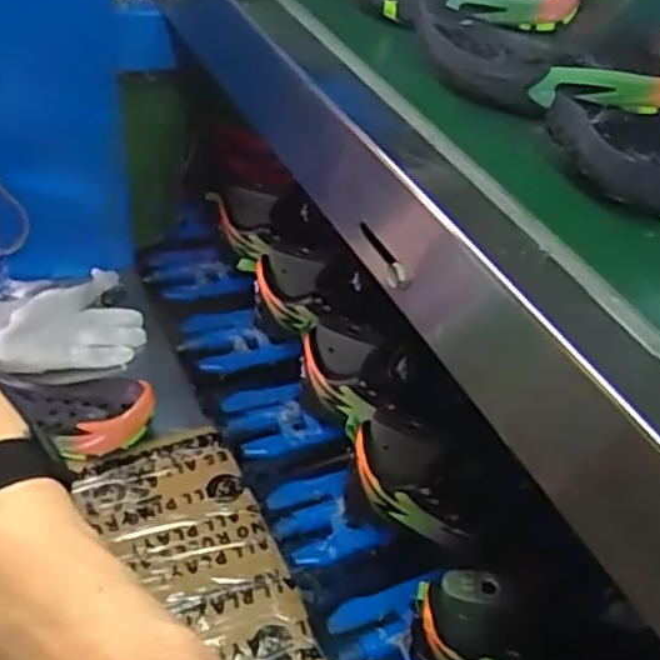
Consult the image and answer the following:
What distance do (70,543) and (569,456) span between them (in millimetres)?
213

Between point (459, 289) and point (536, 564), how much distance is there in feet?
1.157

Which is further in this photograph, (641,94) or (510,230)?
(641,94)

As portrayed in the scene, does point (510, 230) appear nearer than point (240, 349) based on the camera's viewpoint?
Yes

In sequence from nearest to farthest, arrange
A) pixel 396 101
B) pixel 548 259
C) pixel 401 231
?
pixel 548 259 → pixel 401 231 → pixel 396 101

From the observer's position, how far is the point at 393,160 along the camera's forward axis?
431 mm

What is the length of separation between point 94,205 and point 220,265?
180 mm

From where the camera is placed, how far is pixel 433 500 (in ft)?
2.172

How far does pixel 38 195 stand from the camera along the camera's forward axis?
0.857m

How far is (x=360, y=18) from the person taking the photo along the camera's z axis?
625mm

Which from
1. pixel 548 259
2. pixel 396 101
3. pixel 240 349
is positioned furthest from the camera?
pixel 240 349

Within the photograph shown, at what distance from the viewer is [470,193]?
0.411 metres

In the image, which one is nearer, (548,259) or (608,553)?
(608,553)

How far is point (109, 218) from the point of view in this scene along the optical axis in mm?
913

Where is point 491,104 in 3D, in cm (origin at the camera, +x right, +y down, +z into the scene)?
(11.1, -15.5, 51.0)

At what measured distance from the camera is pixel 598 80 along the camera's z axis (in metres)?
0.504

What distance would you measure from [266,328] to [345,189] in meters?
0.445

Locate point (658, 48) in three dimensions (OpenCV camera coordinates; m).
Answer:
(0.258, -0.222, 0.574)

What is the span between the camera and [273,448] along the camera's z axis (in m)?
0.797

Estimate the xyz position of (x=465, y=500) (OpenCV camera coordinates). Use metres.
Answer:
(0.120, 0.151, 0.646)

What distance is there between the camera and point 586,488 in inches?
12.82

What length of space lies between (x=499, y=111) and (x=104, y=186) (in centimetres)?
53.0

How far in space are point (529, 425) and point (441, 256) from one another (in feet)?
0.335
